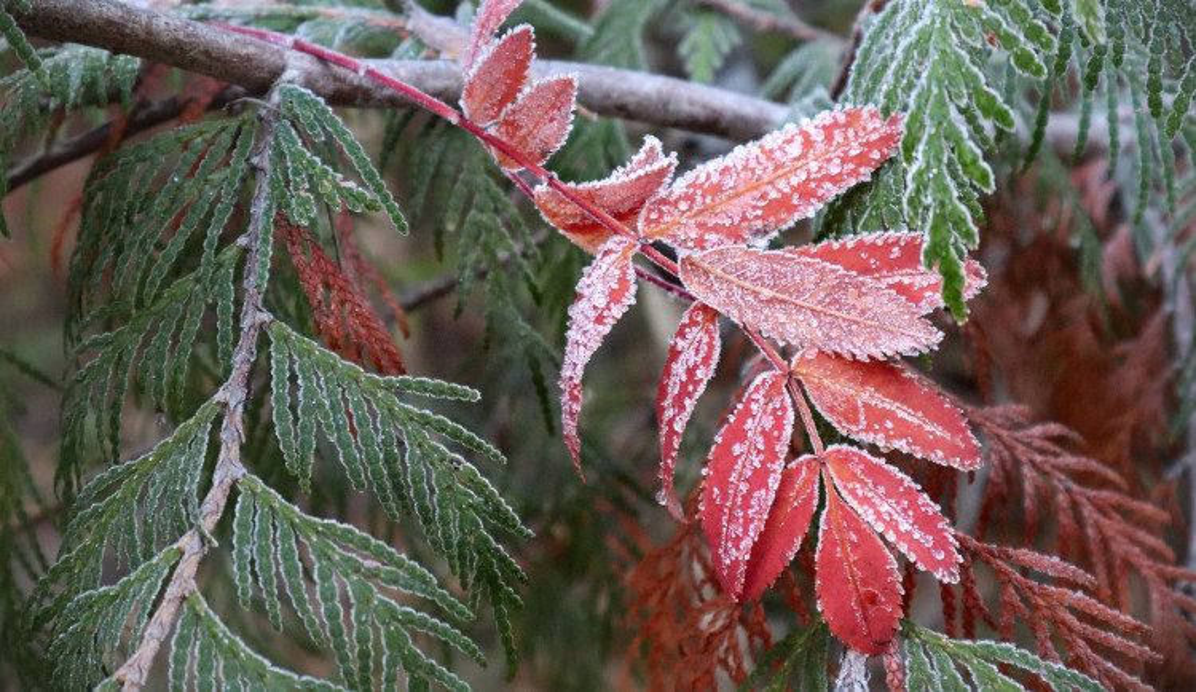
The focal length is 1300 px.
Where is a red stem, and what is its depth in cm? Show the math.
Location: (523, 185)
Edges: (217, 23), (820, 439)
Size in the image = sqrt((820 - 217)^2 + (439 - 23)^2) = 733 px
True size: about 13.1 cm
Distance from the camera = focal length * true size / size in the image = 1300 * 13.1 / 733 = 23.2 cm
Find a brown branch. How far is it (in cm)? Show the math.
Location: (230, 429)
Edges: (139, 688), (273, 109)
Size in the image = sqrt((273 - 139)^2 + (688 - 109)^2) = 594 px
True size: about 9.6 cm
Distance from the camera = focal length * true size / size in the image = 1300 * 9.6 / 594 = 21.0 cm
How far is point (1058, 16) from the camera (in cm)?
21.7
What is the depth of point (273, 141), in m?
0.235
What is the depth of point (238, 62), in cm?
24.3
